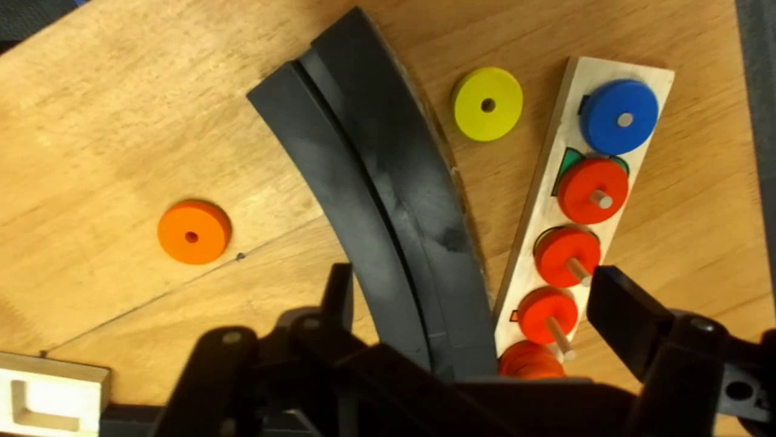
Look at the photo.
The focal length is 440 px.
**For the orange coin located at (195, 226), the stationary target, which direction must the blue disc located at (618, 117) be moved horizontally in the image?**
Left.

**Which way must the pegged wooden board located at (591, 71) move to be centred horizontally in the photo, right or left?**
Left.

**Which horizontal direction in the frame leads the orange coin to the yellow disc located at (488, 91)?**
Right.

